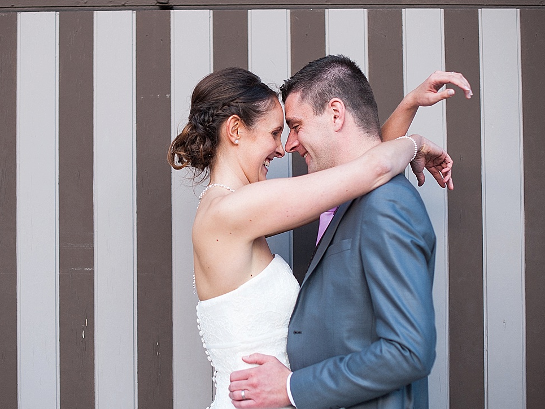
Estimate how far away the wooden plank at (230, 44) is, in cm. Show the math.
Edge pixels: (229, 10), (229, 67)
Real size ≈ 24.8 cm
Size in the image = 67 − 10 = 57 px
Focal length ≈ 460 px
Distance from the camera = focal length × real size / size in the image = 460 × 24.8 / 57 = 200.1 cm
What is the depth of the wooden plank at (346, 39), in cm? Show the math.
Edge pixels: (365, 9), (366, 76)
Real size ≈ 29.2 cm
Size in the image = √((366 − 365)² + (76 − 9)²) = 67 px
Distance from the camera = focal length × real size / size in the image = 460 × 29.2 / 67 = 200.5 cm
